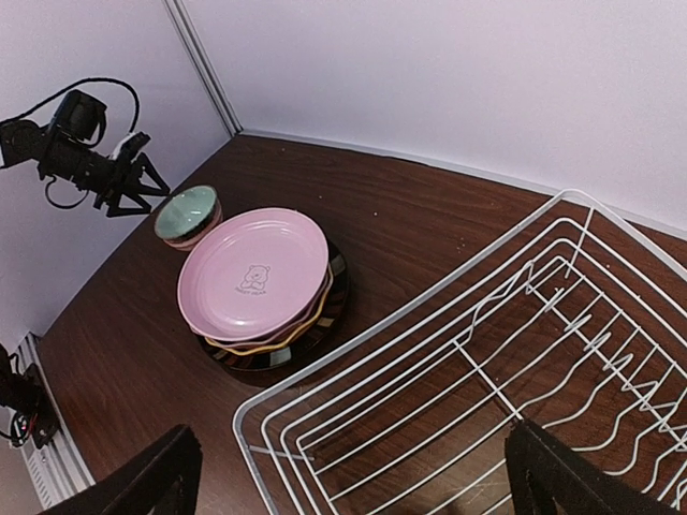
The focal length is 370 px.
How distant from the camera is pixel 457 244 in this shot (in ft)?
1.541

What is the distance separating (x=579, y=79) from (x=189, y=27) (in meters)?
0.796

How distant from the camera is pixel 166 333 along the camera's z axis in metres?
0.494

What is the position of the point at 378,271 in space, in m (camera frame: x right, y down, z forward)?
(0.038, 0.022, 0.473)

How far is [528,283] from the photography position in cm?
40.0

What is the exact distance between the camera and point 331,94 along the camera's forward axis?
636 millimetres

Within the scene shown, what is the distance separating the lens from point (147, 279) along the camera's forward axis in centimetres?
58.5

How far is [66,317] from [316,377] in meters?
0.577

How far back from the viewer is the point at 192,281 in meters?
0.442

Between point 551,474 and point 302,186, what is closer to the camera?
point 551,474

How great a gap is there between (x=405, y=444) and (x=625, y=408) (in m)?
0.236

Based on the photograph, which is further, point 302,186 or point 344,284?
point 302,186

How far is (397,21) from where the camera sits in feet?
1.484

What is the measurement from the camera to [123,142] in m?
0.495

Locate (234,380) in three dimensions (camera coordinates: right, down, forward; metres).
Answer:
(-0.142, 0.155, 0.419)

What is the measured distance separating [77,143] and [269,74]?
413mm

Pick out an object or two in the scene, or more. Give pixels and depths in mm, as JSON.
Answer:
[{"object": "yellow plate", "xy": [279, 346], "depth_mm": 390}, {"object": "black-rimmed plate", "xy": [334, 288], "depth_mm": 446}]

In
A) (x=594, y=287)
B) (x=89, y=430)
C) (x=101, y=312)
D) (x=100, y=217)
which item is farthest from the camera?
(x=100, y=217)
